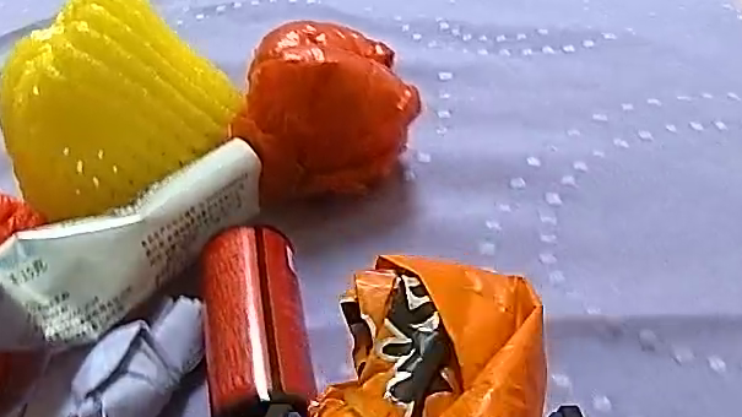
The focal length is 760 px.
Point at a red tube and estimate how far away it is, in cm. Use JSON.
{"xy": [254, 329], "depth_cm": 15.7}
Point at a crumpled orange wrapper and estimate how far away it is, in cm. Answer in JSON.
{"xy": [444, 409], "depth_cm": 11.2}
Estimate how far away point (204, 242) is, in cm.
18.3
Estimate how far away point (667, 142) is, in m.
0.209
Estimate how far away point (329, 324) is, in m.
0.182
